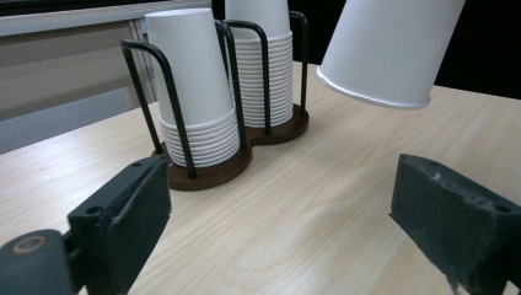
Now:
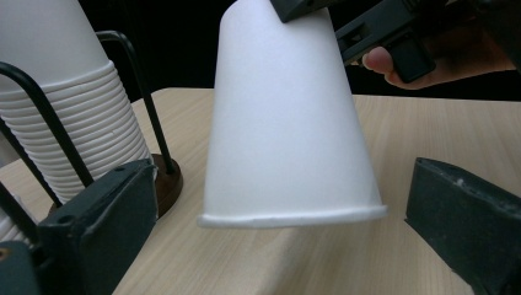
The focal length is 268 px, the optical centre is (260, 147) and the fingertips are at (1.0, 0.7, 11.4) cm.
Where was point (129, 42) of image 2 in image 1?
[306, 19]
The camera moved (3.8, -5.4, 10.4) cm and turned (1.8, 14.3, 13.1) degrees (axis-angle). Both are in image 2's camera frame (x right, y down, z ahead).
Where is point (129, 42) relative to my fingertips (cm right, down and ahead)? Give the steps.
In image 1: (306, 19)
Lens distortion: small
Corrected for the turn = (306, 19) rotated by (-1.8, -14.3, -13.1) degrees = (210, 30)
Shift in x = 210 - 129 = 81 px
Pixels from centre = 210 - 260 = -50 px
Depth = (focal length * move right - pixels from centre * move ahead) / shift = (268 * 3.8 - (-50) * 10.4) / 81 = (1018.4 - (-520)) / 81 = 1538.4 / 81 = 19.0 cm
Right of the camera ≈ -9.4 cm
Down from the camera ≈ -7.6 cm
From the fingertips = (right, down, depth) - fingertips = (-9.4, -7.6, 19.0) - (1.0, 0.7, 11.4) = (-10.4, -8.3, 7.6) cm
Between the fingers? no
